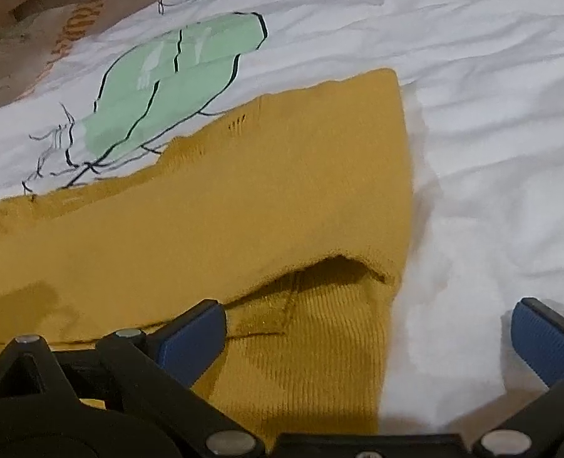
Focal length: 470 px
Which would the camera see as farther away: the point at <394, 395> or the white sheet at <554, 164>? The white sheet at <554, 164>
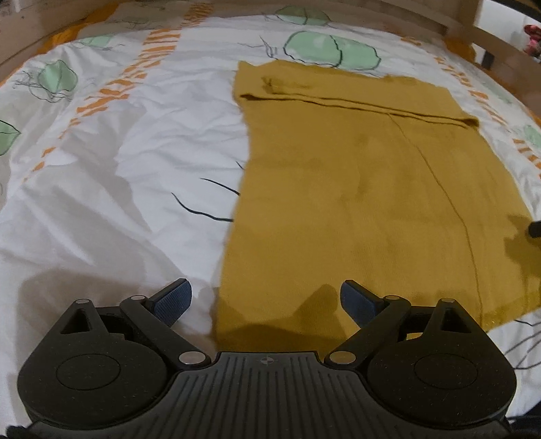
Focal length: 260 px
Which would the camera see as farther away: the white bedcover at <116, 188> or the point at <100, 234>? The white bedcover at <116, 188>
